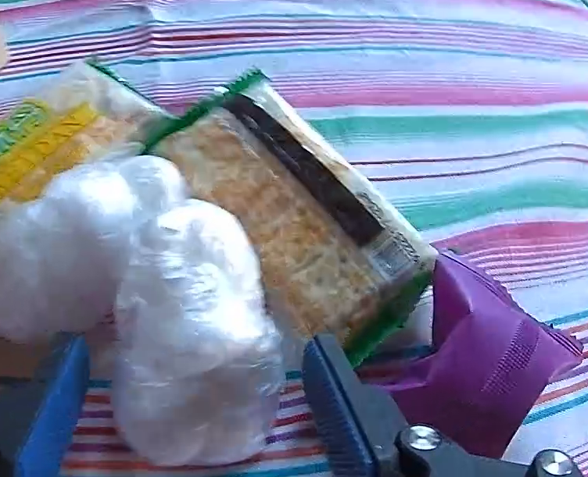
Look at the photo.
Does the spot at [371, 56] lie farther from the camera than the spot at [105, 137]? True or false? true
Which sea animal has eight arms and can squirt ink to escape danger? An octopus
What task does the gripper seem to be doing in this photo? It seems to be picking up or sorting packaged items on a striped cloth.
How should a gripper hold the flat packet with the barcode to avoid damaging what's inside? Gently, with a light grip
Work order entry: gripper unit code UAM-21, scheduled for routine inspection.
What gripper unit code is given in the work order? The gripper unit code is UAM-21.
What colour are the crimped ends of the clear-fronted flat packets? The crimped ends are green.
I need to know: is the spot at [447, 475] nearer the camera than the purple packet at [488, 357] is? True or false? true
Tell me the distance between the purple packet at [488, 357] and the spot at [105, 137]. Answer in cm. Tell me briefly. Estimated: 14.1 centimeters.
